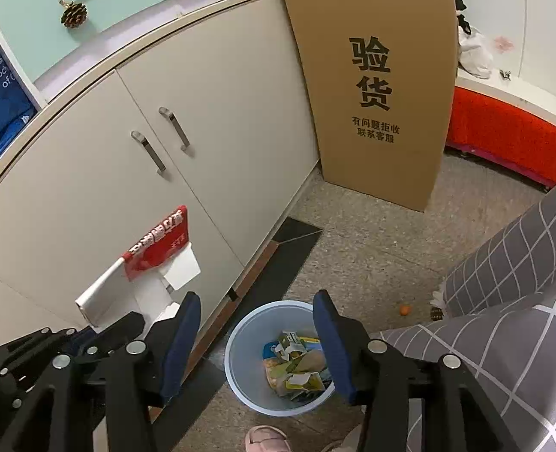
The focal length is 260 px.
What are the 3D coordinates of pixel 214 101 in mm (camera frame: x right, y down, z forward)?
(-131, -267, 510)

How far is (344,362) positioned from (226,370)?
48.9cm

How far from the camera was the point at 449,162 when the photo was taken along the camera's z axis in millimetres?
977

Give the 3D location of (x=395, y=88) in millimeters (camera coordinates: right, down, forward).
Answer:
(323, -366, 592)

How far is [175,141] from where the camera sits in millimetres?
468

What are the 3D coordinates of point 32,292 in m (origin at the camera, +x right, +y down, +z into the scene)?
(-0.404, 0.111, 0.287)

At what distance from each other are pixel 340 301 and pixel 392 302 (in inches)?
6.45

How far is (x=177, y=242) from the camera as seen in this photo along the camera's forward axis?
0.601 ft

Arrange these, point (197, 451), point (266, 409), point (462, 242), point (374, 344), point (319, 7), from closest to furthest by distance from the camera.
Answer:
point (374, 344), point (266, 409), point (319, 7), point (197, 451), point (462, 242)

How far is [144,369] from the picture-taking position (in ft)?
0.214

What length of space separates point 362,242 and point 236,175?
488mm

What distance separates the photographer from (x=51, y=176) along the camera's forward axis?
28.1 cm

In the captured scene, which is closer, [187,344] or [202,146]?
[187,344]

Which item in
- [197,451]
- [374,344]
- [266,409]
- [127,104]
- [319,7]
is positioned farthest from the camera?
[197,451]

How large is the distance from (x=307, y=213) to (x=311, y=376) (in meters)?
0.589

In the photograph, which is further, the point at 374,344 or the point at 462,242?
the point at 462,242

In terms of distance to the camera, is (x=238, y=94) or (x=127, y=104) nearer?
(x=127, y=104)

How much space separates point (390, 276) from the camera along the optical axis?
0.782m

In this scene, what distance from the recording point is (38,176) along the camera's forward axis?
26.1cm

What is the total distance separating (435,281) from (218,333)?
723 millimetres

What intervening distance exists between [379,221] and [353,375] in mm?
908

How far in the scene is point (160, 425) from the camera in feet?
2.061

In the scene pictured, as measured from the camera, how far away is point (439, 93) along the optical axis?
528 millimetres
